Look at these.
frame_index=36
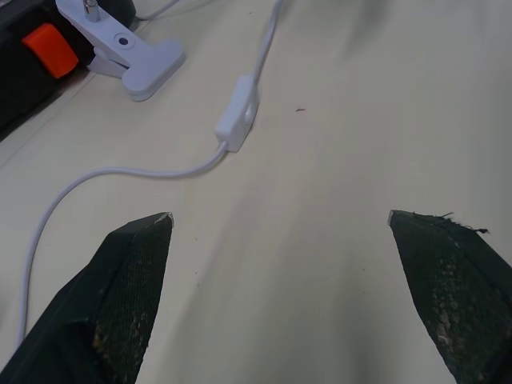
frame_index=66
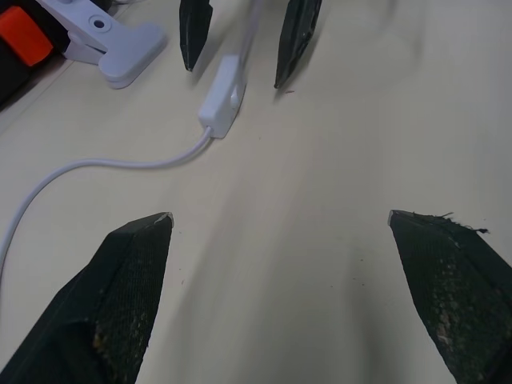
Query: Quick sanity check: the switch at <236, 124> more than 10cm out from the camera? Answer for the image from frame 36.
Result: yes
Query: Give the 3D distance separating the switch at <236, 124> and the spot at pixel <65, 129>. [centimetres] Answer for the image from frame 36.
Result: 18.3cm
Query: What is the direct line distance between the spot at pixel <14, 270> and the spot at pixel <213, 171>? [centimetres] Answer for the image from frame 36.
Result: 15.4cm
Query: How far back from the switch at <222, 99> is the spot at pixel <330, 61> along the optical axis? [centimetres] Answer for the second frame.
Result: 3.2cm
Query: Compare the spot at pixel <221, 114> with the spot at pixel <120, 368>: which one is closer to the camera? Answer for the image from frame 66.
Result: the spot at pixel <120, 368>
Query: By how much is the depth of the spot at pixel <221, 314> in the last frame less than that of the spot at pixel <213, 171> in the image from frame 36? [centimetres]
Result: 7.1cm
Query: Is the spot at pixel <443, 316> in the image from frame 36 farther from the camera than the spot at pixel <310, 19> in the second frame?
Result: no
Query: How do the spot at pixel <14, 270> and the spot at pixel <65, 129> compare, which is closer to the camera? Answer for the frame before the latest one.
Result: the spot at pixel <14, 270>
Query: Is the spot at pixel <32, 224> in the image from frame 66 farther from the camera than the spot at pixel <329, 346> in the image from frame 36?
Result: yes
